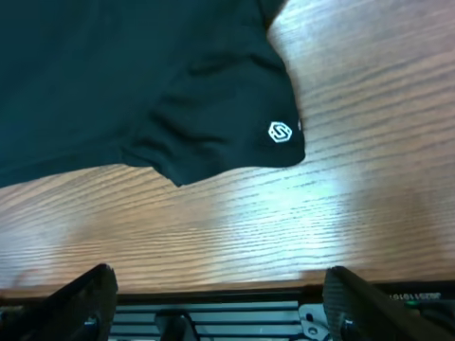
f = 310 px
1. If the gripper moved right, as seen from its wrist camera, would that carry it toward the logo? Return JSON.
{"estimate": "yes"}
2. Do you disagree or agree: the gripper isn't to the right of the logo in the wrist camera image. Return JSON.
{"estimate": "agree"}
